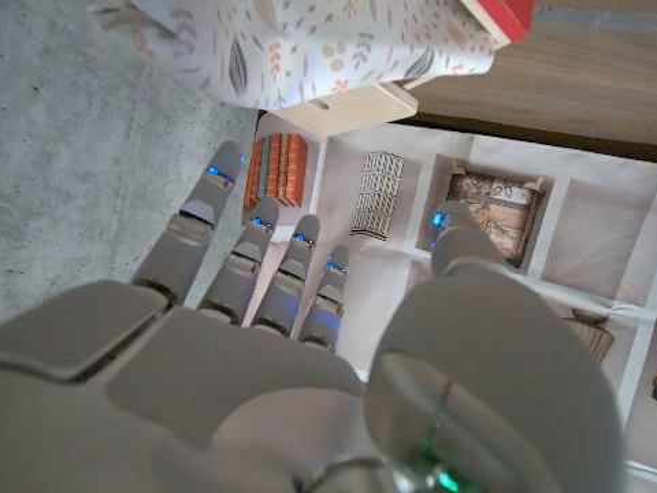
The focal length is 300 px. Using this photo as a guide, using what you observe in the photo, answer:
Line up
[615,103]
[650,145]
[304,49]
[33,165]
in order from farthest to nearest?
[650,145]
[615,103]
[33,165]
[304,49]

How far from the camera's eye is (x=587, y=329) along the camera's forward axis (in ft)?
1.472

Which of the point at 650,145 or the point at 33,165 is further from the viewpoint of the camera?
the point at 650,145

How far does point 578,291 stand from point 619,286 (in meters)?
0.049

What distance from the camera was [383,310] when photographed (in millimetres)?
501

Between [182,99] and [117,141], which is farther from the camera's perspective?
[182,99]

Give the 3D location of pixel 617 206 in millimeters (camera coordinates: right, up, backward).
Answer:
(410, 52, -442)

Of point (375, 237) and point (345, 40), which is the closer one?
point (345, 40)

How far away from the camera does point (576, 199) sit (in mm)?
456

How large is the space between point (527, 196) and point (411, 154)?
184 mm

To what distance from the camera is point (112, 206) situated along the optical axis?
16.58 inches

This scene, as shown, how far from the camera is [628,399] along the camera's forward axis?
44.0 centimetres

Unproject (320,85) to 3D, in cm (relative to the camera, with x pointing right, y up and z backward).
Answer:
(-0.4, 7.6, -15.8)

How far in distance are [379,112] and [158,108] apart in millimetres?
366

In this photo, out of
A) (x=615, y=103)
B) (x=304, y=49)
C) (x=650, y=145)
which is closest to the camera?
(x=304, y=49)

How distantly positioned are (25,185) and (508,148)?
615 millimetres

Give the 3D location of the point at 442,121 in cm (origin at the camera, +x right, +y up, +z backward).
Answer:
(18.2, 18.5, -49.5)

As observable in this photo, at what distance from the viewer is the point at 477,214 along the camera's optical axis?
1.596 feet

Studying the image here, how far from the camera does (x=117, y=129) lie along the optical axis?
403 mm

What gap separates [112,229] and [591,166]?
0.692 metres

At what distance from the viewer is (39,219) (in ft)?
1.096

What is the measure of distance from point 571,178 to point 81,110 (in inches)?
25.85

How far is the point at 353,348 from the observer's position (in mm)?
508
